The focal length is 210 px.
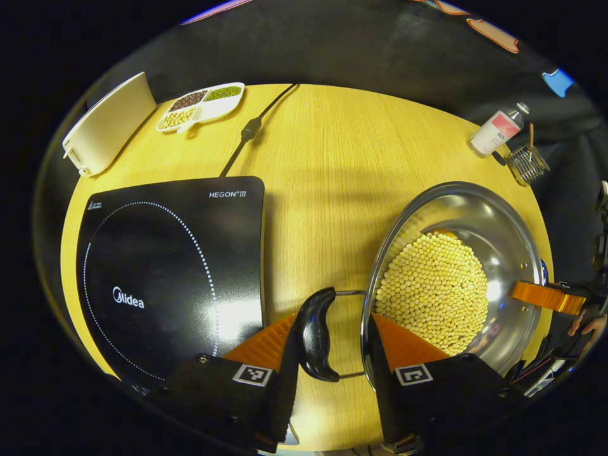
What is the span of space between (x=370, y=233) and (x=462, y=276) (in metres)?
0.129

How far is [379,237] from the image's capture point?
0.206 m

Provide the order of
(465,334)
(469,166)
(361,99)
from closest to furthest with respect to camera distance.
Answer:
(465,334)
(469,166)
(361,99)

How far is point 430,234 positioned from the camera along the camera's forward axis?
0.609 feet

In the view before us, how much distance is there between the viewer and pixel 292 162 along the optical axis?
9.31 inches

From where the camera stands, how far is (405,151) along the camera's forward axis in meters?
0.255

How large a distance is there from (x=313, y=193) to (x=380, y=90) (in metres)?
0.334

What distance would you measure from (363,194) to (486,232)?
159 millimetres

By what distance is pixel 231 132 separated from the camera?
25.5 centimetres

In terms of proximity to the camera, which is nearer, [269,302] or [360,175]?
[269,302]

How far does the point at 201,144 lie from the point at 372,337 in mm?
322

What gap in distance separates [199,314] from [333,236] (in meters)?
0.151

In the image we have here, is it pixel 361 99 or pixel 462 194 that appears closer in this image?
pixel 462 194

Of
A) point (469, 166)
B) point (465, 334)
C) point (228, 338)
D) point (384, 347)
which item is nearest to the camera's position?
point (384, 347)

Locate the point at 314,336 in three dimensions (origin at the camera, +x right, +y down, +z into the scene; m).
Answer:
(0.004, 0.079, 0.113)

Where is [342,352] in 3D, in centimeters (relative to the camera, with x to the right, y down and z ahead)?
(3.3, 14.0, 16.2)

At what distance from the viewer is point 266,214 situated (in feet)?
0.690

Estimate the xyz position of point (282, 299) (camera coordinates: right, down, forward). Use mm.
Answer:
(-22, 76, 180)

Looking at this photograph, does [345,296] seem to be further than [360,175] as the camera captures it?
No

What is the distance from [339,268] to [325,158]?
15.4cm

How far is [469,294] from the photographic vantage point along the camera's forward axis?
16.7 centimetres

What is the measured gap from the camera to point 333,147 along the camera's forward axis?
0.813ft

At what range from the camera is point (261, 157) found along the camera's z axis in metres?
0.238
